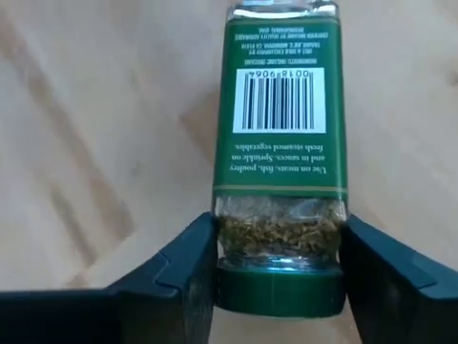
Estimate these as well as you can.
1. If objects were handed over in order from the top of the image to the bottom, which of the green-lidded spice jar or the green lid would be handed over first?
the green-lidded spice jar
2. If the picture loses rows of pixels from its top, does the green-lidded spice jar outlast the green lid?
no
